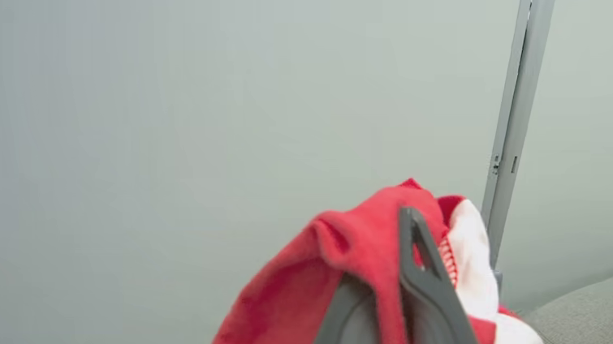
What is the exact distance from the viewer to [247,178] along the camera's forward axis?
0.563 meters

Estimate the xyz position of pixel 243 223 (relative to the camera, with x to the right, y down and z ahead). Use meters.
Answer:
(-0.085, 0.072, 0.579)

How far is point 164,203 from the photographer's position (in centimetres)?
53.7

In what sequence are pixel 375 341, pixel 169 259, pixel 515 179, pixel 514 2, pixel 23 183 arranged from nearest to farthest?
pixel 375 341 < pixel 23 183 < pixel 169 259 < pixel 514 2 < pixel 515 179

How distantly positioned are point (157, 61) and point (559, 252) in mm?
931

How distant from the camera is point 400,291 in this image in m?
0.074

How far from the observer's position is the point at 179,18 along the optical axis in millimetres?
482

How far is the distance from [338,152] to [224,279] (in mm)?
248

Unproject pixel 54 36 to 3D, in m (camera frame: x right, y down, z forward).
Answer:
(-0.249, -0.135, 0.451)

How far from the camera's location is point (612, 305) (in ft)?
1.581

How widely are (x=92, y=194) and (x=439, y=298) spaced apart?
513mm

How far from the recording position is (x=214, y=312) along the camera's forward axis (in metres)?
0.602

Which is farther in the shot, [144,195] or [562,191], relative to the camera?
[562,191]

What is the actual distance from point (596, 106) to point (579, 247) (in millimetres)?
371

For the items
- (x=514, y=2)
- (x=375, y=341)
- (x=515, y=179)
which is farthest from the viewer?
(x=515, y=179)

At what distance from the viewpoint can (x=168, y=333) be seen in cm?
58.8

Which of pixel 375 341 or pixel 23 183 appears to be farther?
pixel 23 183

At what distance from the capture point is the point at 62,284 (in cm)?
52.3

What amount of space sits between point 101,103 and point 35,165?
0.096m

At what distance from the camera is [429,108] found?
635mm

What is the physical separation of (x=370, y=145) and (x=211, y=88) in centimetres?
24.2

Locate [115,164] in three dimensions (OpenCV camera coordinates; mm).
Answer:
(-216, -8, 505)

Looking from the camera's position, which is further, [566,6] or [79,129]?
[566,6]
